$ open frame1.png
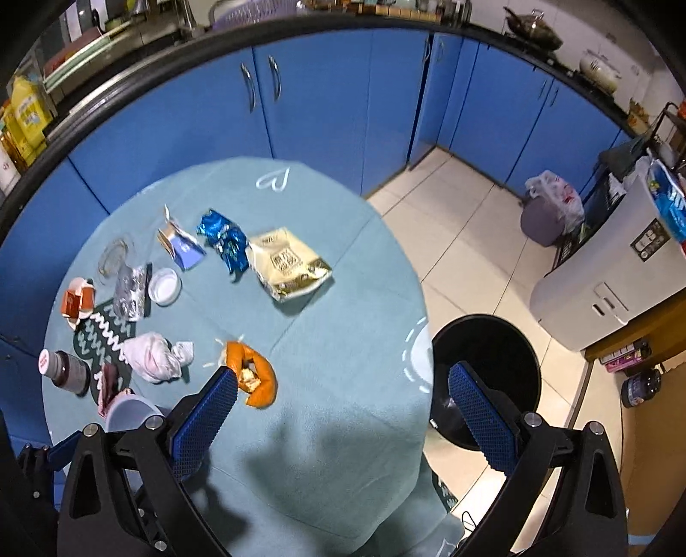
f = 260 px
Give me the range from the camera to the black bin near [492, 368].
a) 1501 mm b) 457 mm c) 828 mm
b) 457 mm

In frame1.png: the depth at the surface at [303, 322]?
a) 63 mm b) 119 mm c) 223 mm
c) 223 mm

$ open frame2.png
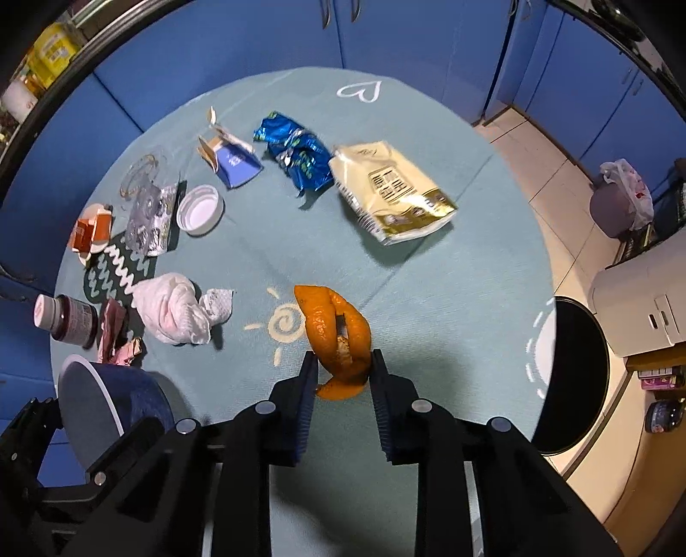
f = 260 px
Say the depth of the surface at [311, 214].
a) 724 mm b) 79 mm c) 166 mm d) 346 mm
c) 166 mm

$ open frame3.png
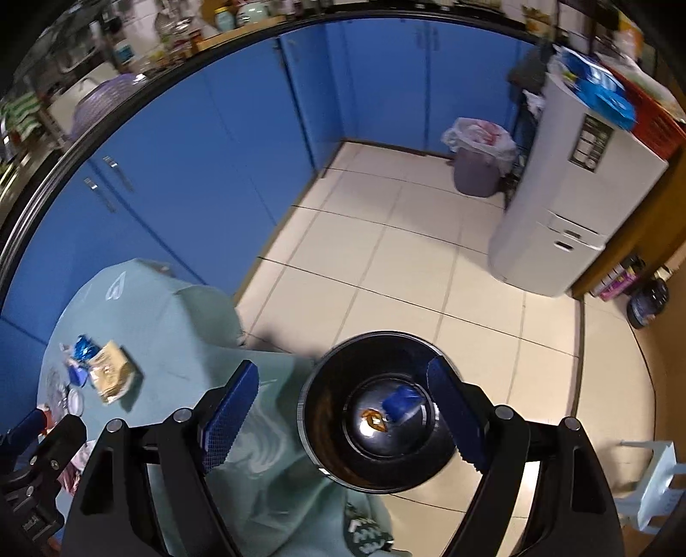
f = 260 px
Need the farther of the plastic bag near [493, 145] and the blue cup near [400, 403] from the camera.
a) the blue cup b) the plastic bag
b) the plastic bag

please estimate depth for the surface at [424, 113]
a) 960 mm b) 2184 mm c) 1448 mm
a) 960 mm

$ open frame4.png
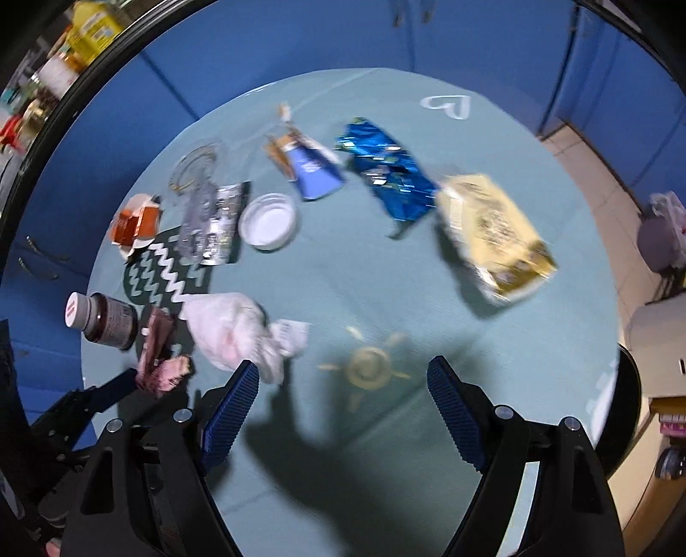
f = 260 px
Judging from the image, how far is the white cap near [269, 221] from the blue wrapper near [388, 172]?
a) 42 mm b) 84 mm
b) 84 mm

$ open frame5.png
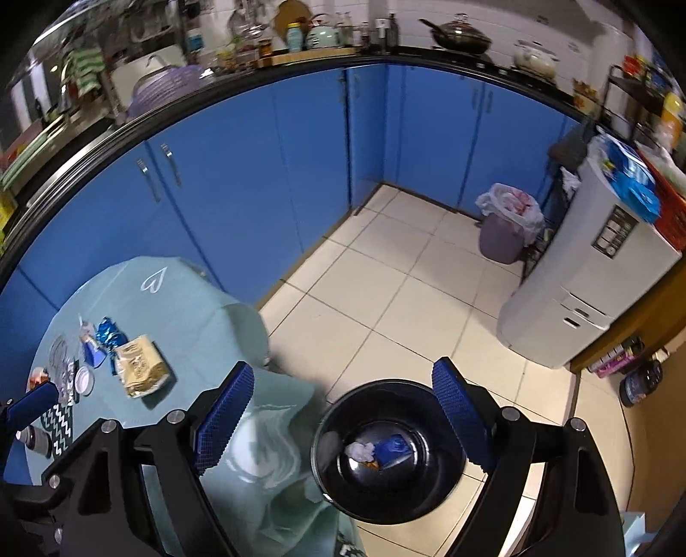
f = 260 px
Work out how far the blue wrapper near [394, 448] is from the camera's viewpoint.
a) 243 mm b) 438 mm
b) 438 mm

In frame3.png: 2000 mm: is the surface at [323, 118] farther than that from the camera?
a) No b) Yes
a) No

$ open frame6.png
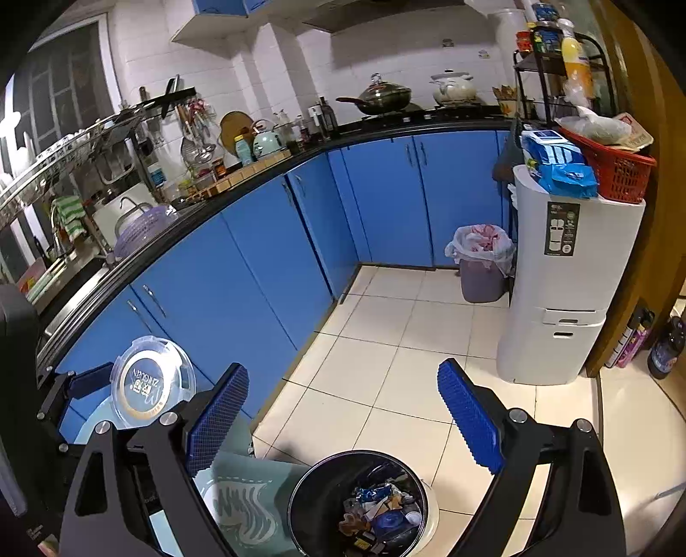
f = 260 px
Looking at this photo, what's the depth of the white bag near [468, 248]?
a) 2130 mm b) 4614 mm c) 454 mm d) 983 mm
d) 983 mm

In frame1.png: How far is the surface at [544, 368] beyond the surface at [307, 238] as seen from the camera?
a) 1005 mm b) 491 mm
b) 491 mm

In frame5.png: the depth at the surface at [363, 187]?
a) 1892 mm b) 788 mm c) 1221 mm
c) 1221 mm

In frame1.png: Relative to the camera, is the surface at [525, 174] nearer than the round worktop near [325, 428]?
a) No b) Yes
a) No

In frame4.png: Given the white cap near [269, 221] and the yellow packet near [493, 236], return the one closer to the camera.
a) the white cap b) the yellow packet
b) the yellow packet

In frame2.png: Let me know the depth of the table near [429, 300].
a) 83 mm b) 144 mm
b) 144 mm

